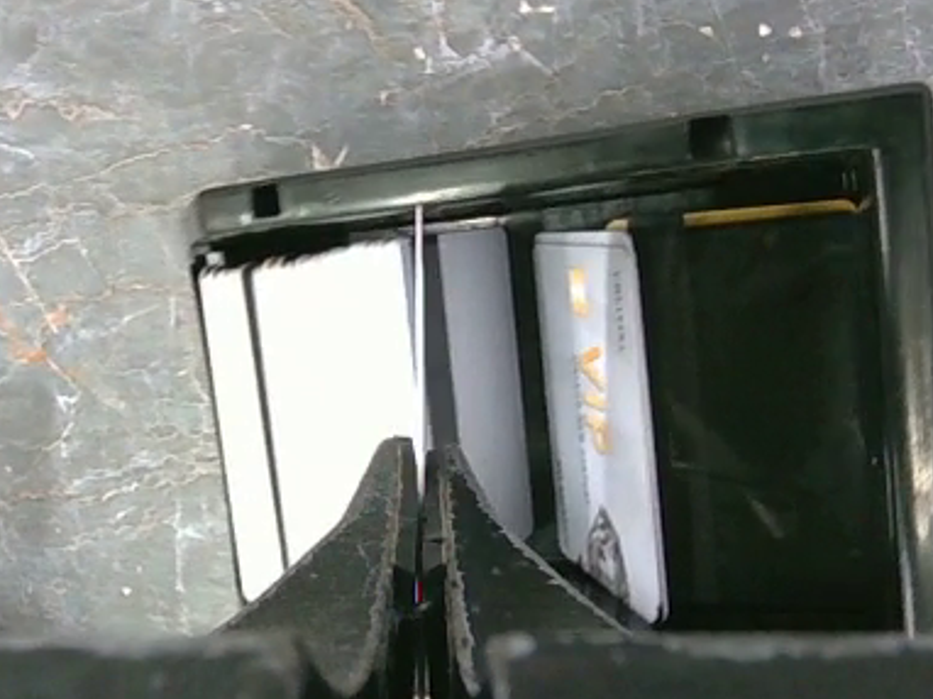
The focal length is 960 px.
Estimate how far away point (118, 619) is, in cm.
33.5
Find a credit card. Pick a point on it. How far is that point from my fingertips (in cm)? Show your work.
Where the fingertips would meet: at (419, 463), depth ≈ 14.9 cm
Credit card: at (587, 272), depth ≈ 22.3 cm
Ahead = object depth - fingertip depth = 22.3 - 14.9 = 7.4 cm
Right of the fingertips ≈ 3.8 cm
Down from the fingertips ≈ -3.6 cm
Straight-line distance = sqrt(ahead^2 + right^2 + down^2) = sqrt(7.4^2 + 3.8^2 + (-3.6)^2) = 9.1 cm
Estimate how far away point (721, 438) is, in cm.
22.8
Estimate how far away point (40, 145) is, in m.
0.316
